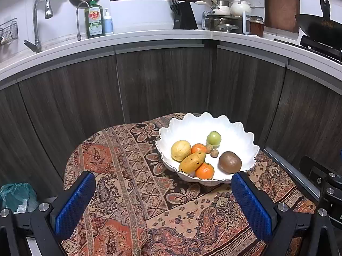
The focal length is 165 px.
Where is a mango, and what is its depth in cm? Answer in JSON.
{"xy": [192, 161], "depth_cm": 36.8}
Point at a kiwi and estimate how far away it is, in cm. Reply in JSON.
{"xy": [229, 162], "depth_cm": 38.2}
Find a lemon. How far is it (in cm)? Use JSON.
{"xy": [180, 150], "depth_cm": 42.5}
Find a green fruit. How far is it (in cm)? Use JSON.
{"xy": [213, 138], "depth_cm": 47.4}
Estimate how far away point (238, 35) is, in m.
0.508
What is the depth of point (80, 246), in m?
0.239
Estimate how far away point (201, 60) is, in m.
0.707
